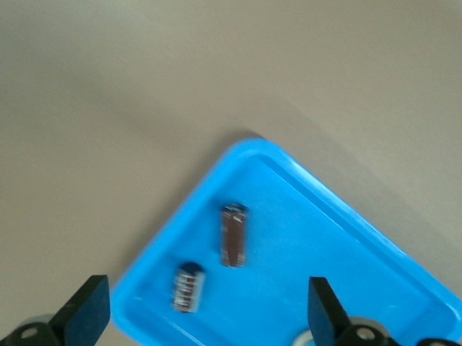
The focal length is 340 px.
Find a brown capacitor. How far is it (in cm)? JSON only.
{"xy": [233, 236], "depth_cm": 34.5}
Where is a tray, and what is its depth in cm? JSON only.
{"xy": [368, 251], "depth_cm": 37.8}
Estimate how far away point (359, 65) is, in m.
0.342
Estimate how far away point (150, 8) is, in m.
0.332
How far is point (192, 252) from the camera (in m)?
0.377
